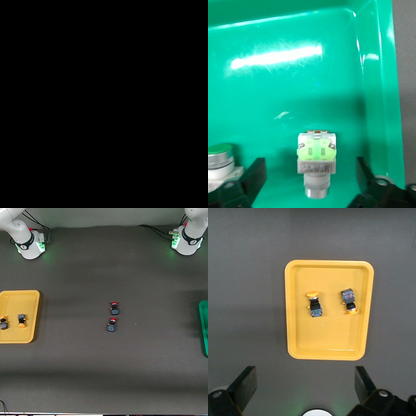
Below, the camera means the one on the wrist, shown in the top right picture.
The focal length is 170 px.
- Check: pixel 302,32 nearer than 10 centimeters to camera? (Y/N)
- N
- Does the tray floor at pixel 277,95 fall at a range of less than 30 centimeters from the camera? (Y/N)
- Y
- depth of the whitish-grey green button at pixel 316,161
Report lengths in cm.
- Depth: 15.9 centimeters.
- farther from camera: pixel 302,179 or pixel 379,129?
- Pixel 302,179 is the more distant one.
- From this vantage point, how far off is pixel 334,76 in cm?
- Its depth is about 17.5 centimeters.
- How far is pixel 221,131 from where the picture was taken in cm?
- The camera is 19.2 centimeters from pixel 221,131.
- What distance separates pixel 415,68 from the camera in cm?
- I'd estimate 16.9 centimeters.
